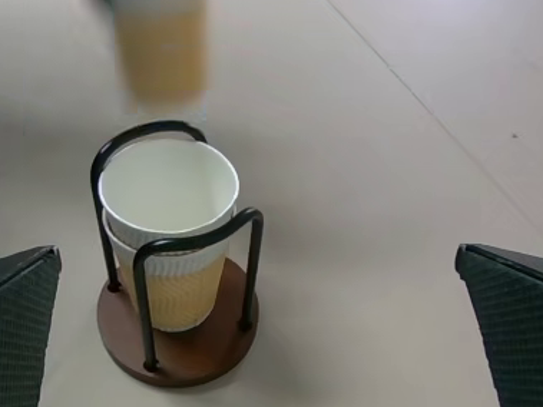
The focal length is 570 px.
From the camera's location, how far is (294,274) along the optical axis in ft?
1.276

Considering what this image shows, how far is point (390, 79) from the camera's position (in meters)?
0.577

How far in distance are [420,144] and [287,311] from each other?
220 millimetres

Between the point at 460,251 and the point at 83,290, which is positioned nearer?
the point at 460,251

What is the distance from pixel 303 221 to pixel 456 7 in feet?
1.389

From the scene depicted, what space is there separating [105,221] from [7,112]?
0.270m

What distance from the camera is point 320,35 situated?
24.68 inches

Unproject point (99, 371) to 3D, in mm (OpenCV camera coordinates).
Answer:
(-102, 101, 325)

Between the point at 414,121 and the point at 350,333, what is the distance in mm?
244

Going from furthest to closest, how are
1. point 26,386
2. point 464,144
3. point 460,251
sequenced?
point 464,144 > point 460,251 > point 26,386

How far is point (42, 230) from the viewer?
39.5 cm

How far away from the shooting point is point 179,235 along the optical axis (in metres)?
0.260

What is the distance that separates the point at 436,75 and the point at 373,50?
2.79 inches

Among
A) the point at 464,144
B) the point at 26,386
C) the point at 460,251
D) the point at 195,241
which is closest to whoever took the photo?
the point at 26,386

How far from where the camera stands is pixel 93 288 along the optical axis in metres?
0.364

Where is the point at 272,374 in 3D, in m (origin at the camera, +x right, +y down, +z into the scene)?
(0.000, 0.102, 0.337)

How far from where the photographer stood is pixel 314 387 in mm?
334

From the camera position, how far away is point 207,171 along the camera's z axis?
28.9 cm

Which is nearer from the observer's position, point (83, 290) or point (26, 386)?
point (26, 386)

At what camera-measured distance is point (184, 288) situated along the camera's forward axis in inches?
11.89

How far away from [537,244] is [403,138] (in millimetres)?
139

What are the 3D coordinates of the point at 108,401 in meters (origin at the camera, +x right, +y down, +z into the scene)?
(-0.094, 0.115, 0.313)

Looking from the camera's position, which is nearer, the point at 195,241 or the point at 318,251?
the point at 195,241
